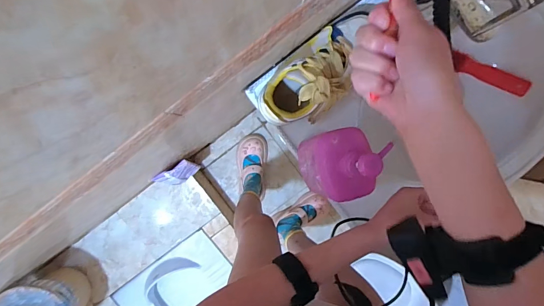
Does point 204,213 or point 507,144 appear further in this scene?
point 204,213

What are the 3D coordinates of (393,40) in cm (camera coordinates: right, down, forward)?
(9.4, -8.7, 28.3)

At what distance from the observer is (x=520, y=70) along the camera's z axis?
0.68 metres

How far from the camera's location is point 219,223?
121.2 centimetres

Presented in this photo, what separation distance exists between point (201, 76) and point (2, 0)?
26.6 cm

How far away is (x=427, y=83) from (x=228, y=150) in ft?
3.73

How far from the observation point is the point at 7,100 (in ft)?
0.56

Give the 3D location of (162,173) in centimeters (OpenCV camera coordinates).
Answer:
(-33.9, 6.5, 108.3)

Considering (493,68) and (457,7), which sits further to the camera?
(493,68)

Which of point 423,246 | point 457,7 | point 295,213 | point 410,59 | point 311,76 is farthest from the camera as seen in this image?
point 295,213

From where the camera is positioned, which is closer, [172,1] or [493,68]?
[172,1]

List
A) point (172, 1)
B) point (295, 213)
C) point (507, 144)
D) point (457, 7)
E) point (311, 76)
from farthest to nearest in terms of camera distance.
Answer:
point (295, 213) → point (507, 144) → point (311, 76) → point (457, 7) → point (172, 1)

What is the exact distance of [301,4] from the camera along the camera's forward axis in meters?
0.40

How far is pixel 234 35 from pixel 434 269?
27.0 centimetres

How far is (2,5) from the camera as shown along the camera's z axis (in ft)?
0.39

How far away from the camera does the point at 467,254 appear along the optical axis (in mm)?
271

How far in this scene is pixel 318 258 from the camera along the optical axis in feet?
1.29

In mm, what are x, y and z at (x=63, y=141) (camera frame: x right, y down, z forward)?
(-159, -8, 266)

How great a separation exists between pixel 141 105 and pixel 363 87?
199mm

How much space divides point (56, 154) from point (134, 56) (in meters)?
0.12

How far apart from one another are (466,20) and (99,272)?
1320mm

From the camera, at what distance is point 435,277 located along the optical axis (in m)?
0.30

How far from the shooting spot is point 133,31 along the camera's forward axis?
195mm
